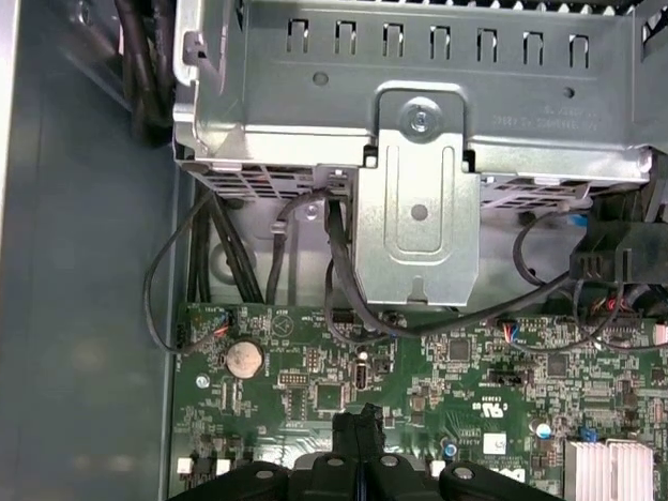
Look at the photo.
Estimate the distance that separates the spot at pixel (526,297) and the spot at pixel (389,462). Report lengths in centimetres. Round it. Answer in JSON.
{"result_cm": 16}
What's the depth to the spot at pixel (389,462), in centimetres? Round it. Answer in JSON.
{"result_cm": 11}
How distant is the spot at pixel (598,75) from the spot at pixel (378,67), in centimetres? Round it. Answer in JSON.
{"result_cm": 9}
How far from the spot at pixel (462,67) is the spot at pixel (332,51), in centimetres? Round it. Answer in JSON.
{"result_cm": 5}
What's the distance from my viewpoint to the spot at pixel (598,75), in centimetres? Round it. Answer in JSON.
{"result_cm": 17}
